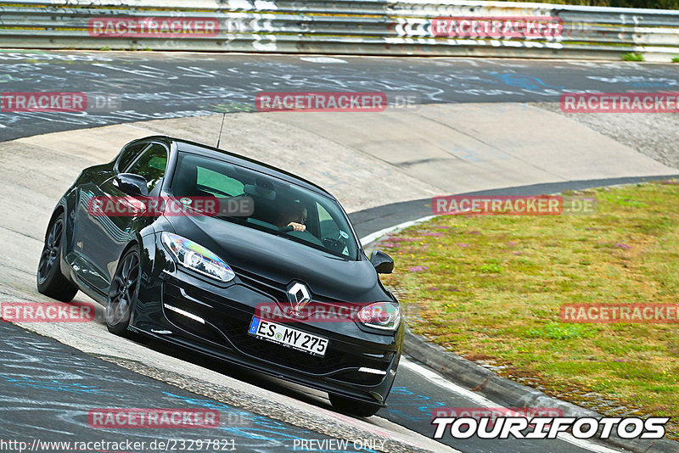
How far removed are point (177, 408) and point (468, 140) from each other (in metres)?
30.6

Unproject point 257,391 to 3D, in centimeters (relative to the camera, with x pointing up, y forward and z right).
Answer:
(-104, 1251, -52)

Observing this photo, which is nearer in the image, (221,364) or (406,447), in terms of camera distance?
(406,447)

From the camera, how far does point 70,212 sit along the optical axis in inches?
666

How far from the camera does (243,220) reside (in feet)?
47.2

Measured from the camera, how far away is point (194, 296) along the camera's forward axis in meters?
12.6

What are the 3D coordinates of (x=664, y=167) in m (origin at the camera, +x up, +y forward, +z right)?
(1.27, 42.69, 6.99)

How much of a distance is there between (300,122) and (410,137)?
2301 mm

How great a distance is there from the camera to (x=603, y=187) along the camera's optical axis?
37125mm

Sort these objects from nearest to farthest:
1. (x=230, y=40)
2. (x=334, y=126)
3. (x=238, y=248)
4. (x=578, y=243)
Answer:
(x=238, y=248) < (x=578, y=243) < (x=334, y=126) < (x=230, y=40)

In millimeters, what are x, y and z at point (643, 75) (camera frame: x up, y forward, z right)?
(4387, 57875, 8861)

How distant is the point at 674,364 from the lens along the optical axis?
1753cm

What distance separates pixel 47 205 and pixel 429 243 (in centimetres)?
555

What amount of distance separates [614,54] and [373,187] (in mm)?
30048

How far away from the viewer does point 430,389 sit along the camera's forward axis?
1609 cm

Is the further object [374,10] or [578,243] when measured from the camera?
[374,10]

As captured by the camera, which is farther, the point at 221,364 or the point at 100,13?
the point at 100,13

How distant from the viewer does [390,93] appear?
45.7m

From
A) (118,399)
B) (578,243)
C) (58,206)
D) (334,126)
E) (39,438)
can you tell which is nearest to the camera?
(39,438)

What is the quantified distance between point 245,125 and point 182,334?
80.0 feet

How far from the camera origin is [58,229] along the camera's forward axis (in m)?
17.3

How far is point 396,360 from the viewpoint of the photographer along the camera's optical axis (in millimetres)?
13812

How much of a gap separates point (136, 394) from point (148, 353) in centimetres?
217
